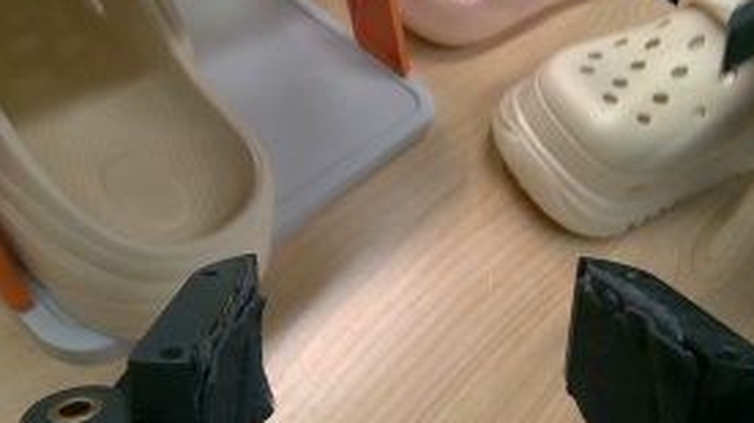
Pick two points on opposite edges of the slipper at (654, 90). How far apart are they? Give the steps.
Actual size ≈ 9.6 cm
Edge pixels: (627, 34), (702, 186)
Size in the image = sqrt((702 - 627)^2 + (186 - 34)^2) = 169 px
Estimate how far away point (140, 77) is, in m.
0.238
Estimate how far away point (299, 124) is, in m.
0.303
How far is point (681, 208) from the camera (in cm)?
35.8
